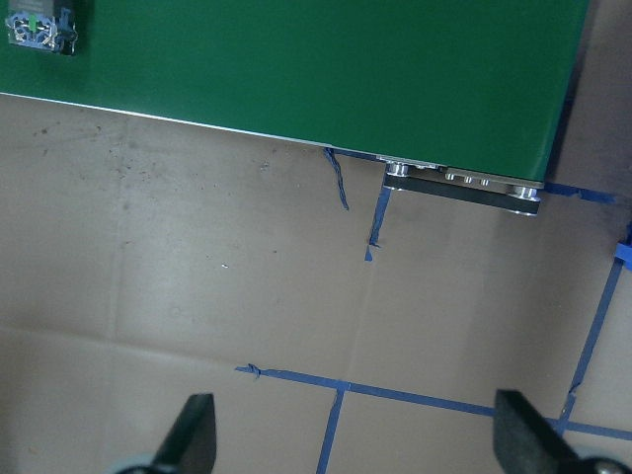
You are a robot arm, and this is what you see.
camera depth of the spot at <215, 358>	480 mm
distance camera to the spot at <510, 370>	473 mm
the spot at <283, 146> observed depth	432 mm
sensor-to-spot at <102, 447> distance	506 mm
the spot at <106, 386> ↔ the spot at <283, 146> distance	318 mm
